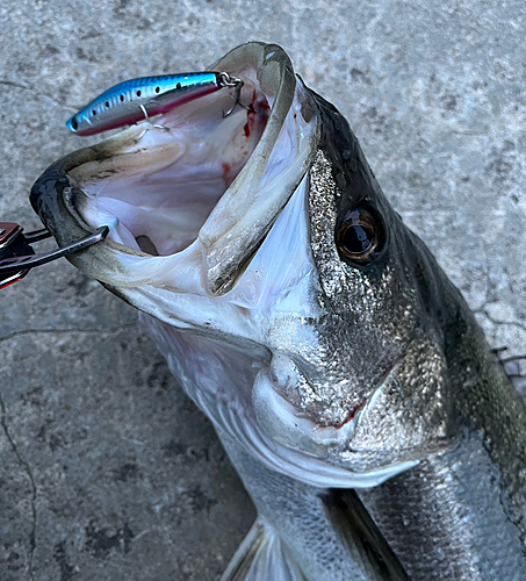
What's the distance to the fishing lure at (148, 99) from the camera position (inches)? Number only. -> 15
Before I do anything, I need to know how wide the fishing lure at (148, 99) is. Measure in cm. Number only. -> 2
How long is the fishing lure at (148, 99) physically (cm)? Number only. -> 8
